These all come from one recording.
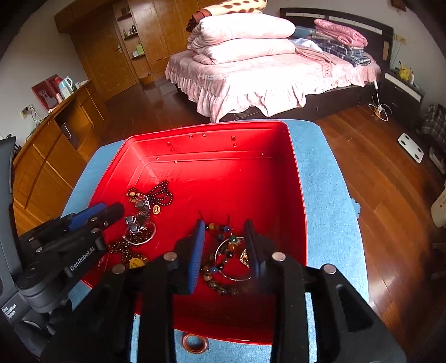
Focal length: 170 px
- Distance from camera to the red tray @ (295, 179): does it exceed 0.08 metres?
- yes
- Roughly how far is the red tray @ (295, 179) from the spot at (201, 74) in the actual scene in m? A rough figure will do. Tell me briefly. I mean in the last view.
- About 0.96 metres, straight-line.
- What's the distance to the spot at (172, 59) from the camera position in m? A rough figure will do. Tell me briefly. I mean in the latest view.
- 1.46 metres, roughly.
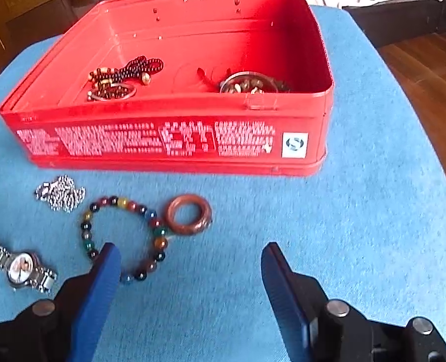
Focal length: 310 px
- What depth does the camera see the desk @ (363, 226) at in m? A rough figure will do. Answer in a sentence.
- It's about 0.17 metres away.
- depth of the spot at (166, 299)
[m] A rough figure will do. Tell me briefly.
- Estimated at 0.16 metres.
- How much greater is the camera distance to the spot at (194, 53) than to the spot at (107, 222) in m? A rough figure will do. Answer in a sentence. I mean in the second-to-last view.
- It's 0.84 metres deeper.
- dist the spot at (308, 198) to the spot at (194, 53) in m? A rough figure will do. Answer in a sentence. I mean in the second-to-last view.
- It comes to 1.27 metres.
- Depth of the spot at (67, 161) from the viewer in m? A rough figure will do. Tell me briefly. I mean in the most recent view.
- About 0.22 metres.
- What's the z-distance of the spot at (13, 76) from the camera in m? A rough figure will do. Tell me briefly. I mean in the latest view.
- Roughly 0.38 metres.
